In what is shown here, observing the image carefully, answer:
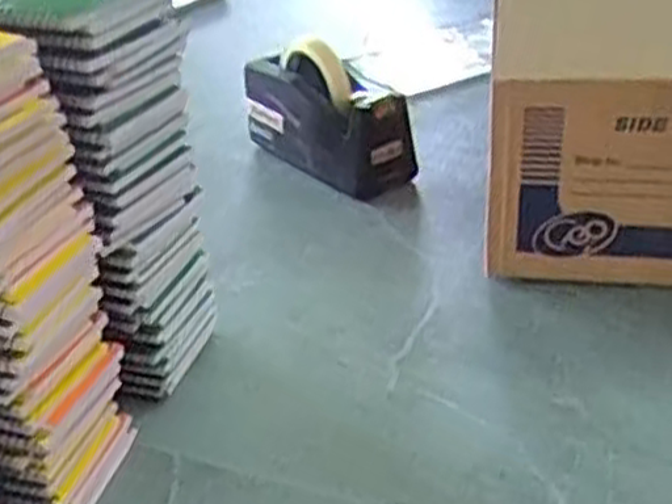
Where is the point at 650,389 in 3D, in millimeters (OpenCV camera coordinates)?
(216, 94, 647)

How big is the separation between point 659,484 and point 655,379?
103 mm

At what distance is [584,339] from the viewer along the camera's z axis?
0.695 metres

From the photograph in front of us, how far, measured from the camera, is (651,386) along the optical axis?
64.8 cm

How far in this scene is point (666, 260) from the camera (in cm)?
74.4

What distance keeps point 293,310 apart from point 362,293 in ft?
0.190

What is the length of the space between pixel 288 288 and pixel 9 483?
29.9cm

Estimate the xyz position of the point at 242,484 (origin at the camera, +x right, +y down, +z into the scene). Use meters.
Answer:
(-0.059, 0.147, 0.594)

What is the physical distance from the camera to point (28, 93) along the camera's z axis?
0.509 m

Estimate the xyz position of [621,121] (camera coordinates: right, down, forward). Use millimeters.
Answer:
(212, -97, 700)

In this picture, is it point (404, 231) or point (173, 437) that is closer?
point (173, 437)

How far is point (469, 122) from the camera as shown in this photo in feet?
3.554

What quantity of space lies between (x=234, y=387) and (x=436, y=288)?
19.2 cm

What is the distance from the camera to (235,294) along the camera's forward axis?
0.784 meters

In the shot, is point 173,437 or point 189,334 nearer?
point 173,437

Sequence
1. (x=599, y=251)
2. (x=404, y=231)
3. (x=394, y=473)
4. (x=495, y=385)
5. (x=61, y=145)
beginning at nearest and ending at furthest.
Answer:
(x=61, y=145) < (x=394, y=473) < (x=495, y=385) < (x=599, y=251) < (x=404, y=231)

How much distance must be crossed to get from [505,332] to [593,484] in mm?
169

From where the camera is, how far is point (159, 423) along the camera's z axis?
0.640 meters

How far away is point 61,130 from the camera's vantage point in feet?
1.737

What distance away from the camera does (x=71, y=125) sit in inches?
21.35

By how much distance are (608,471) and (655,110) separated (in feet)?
0.837

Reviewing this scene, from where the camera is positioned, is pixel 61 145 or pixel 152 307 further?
pixel 152 307

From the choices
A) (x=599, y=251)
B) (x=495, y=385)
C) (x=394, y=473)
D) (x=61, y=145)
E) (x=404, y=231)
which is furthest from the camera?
(x=404, y=231)
